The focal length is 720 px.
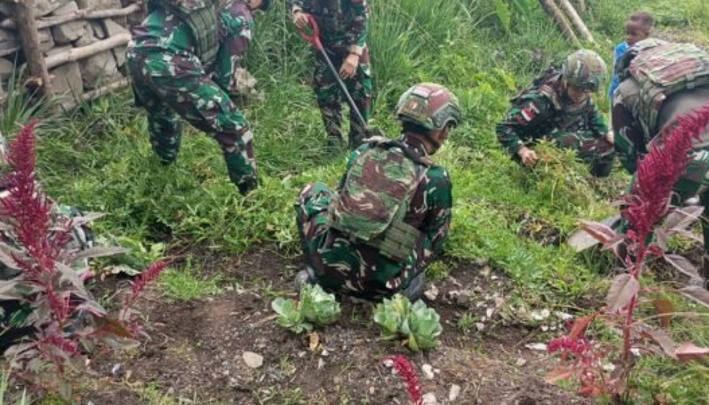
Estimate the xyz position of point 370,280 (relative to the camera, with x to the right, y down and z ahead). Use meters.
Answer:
(0.07, 0.35, 3.23)

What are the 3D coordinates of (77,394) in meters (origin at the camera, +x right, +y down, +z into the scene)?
(-0.98, 0.68, 2.57)

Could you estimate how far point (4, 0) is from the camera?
179 inches

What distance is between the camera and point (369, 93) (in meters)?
5.40

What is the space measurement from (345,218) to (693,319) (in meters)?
1.46

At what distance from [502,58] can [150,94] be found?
3.96 m

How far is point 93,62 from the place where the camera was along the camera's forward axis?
17.1 ft

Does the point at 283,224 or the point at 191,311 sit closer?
the point at 191,311

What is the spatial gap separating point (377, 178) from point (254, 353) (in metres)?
0.89

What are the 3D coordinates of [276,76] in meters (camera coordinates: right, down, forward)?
(-0.62, -1.01, 5.83)

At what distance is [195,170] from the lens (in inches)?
179

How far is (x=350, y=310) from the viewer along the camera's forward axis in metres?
3.35

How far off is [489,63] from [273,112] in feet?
7.90

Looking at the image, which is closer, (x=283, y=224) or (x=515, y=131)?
(x=283, y=224)

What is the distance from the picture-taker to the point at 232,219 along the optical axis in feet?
13.3

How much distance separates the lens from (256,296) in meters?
3.51

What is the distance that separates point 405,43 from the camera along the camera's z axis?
627cm

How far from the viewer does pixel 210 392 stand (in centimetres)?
277

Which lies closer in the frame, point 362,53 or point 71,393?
point 71,393

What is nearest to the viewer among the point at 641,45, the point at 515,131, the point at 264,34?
the point at 641,45

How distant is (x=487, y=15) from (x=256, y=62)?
9.22 ft

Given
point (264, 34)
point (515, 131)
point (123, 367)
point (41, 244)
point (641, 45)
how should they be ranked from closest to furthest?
1. point (41, 244)
2. point (123, 367)
3. point (641, 45)
4. point (515, 131)
5. point (264, 34)

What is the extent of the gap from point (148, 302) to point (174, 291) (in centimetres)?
13
